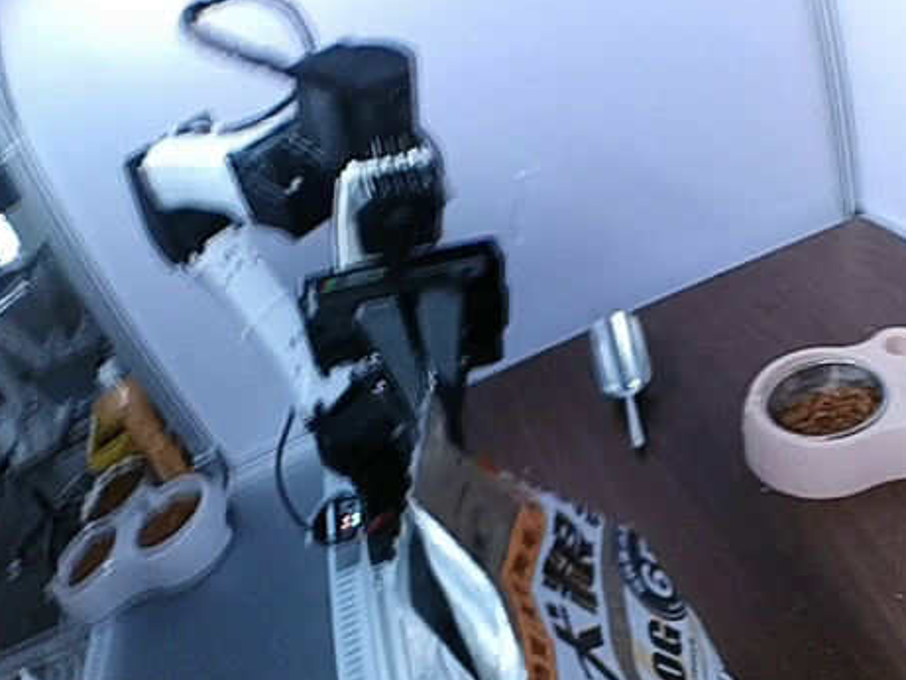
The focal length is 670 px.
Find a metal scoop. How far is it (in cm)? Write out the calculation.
Location: (616, 339)
Opposite edges: (600, 386), (652, 374)
Apparent size = √((652 − 600)² + (386 − 374)²) = 53 px
Physical size ≈ 5.6 cm
Distance = focal length × physical size ÷ apparent size = 670 × 5.6 ÷ 53 = 70.8 cm
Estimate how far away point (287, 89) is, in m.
0.648
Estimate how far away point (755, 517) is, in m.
0.552
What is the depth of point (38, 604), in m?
2.142
